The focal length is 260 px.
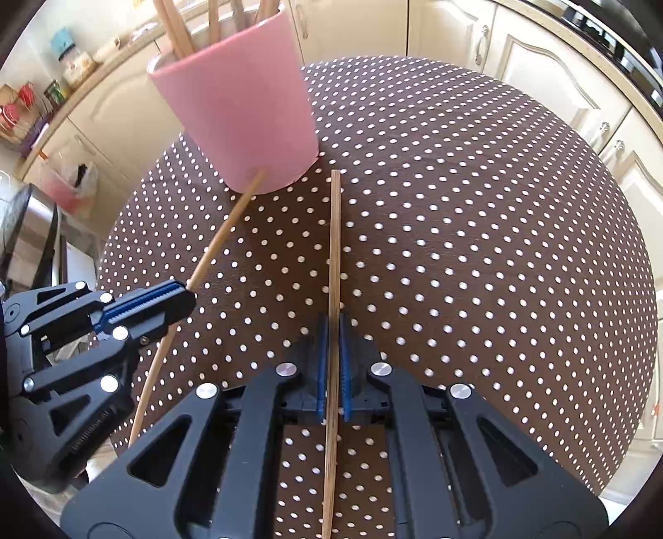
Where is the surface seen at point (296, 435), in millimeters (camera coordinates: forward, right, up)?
(115, -19, -100)

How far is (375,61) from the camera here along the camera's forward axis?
0.740 feet

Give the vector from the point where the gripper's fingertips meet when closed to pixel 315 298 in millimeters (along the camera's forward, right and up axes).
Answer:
(14, -10, 12)

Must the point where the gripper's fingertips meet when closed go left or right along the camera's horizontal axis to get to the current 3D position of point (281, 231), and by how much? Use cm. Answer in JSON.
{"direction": "left", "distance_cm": 3.3}

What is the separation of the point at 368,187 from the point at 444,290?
82 millimetres

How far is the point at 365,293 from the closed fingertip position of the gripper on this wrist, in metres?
0.03

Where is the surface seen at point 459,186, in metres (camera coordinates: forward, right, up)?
(0.157, 0.089, 0.047)

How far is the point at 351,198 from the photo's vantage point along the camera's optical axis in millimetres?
162

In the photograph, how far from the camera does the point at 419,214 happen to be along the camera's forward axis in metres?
0.15

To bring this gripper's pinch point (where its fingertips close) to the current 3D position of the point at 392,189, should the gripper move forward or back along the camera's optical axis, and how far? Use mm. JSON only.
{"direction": "forward", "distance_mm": 32}

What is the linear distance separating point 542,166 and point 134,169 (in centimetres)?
120.2

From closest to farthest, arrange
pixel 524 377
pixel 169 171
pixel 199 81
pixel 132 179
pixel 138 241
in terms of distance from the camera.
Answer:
pixel 199 81 < pixel 524 377 < pixel 138 241 < pixel 169 171 < pixel 132 179

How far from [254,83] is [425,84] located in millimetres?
188

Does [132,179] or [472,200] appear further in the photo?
[132,179]

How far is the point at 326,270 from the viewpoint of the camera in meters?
0.15

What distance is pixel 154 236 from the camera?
0.18 m

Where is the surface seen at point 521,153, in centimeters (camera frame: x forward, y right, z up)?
(16.3, 16.4, 8.8)

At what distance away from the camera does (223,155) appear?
140 mm

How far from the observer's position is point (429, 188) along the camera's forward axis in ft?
0.52

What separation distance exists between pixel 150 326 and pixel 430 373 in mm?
146

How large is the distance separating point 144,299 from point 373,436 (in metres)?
0.14

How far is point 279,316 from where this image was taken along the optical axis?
141 mm

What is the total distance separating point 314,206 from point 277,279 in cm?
5.4

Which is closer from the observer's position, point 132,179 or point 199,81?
point 199,81

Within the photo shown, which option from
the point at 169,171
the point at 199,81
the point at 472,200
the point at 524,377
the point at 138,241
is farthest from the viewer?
the point at 169,171

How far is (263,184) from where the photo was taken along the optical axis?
0.547ft
